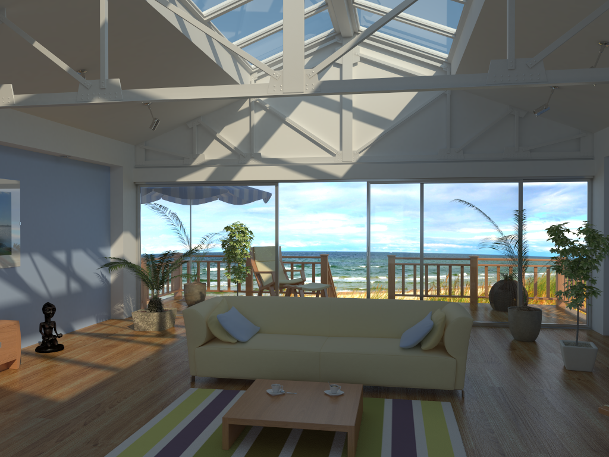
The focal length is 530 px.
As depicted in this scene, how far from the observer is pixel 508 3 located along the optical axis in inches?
128

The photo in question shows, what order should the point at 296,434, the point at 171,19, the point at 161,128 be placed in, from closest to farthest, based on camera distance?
the point at 296,434 → the point at 171,19 → the point at 161,128

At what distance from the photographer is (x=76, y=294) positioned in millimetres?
6825

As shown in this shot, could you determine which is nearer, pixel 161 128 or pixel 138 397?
pixel 138 397

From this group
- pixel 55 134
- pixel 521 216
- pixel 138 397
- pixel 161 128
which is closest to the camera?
pixel 138 397

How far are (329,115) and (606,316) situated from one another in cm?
442

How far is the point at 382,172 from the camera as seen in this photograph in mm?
7259

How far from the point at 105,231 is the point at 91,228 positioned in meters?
0.36

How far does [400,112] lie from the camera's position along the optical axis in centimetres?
731

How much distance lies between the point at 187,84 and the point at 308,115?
1836 mm

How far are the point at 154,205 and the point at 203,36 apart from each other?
120 inches

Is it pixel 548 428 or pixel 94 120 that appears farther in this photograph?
pixel 94 120

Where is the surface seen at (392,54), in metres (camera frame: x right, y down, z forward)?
(1.23, -2.41, 7.32)

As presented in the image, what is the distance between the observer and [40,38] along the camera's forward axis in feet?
14.4

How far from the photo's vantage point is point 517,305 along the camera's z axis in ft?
23.1

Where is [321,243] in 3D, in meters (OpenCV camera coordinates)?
(0.45, 0.39, 14.06)

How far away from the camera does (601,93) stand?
17.8 feet

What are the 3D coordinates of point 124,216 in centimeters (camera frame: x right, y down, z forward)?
(-260, -18, 764)

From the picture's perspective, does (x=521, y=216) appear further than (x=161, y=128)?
No

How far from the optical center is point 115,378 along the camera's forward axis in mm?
4694

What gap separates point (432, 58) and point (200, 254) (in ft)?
14.1

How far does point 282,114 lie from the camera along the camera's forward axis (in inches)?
297

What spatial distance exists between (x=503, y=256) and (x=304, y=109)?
341 centimetres
